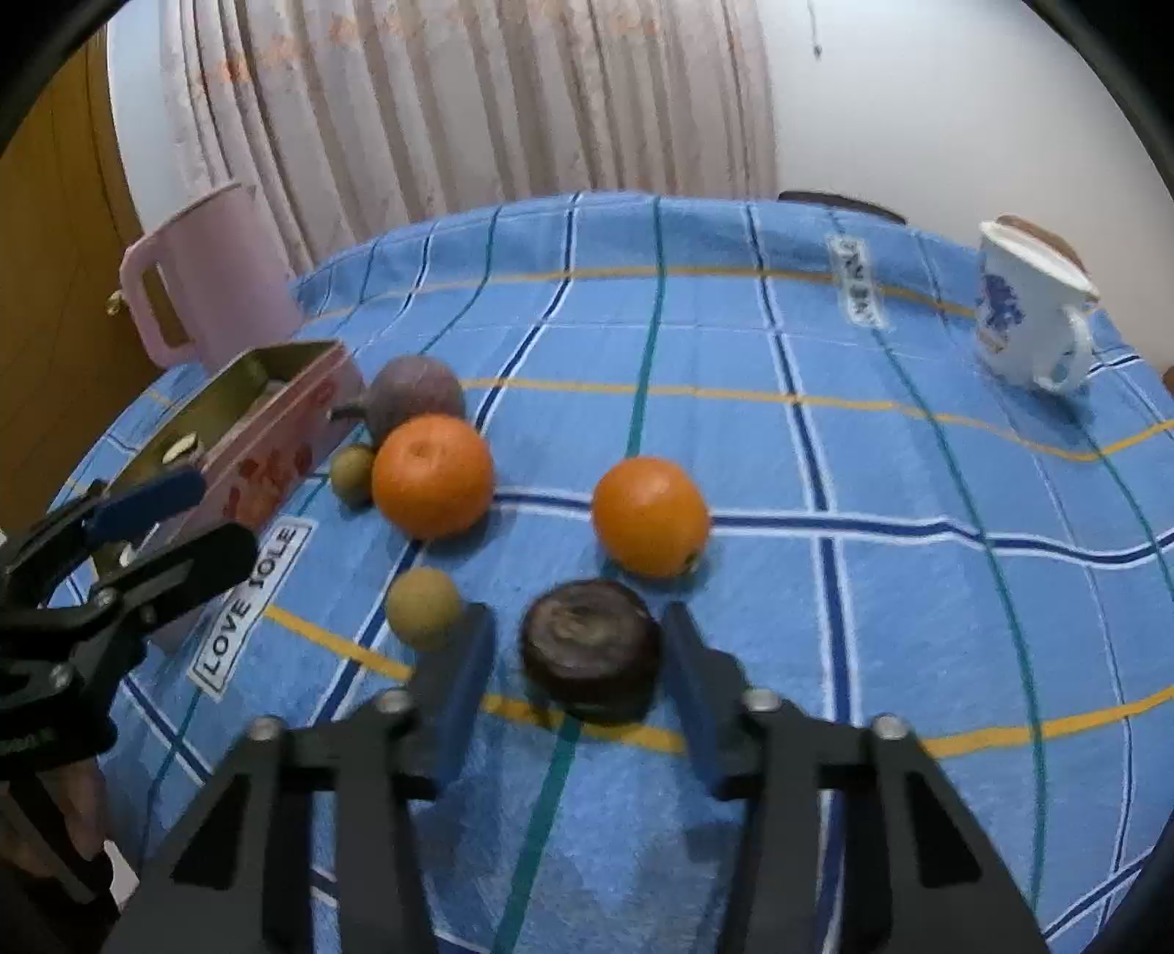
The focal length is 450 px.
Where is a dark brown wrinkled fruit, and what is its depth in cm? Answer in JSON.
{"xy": [588, 637], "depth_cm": 10.8}
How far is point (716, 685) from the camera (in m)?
0.084
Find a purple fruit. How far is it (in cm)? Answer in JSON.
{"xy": [409, 385], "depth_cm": 17.3}
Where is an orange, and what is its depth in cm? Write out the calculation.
Pixel: (650, 514)
Edge pixels: (650, 456), (650, 576)
Span in pixels = 576 - 456 = 120 px
Real span: about 3.7 cm
Distance = focal length * real span / span in pixels = 450 * 3.7 / 120 = 13.9 cm
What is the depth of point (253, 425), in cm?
18.0
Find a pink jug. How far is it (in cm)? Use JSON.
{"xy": [226, 276], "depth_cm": 32.5}
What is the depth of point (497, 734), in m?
0.114
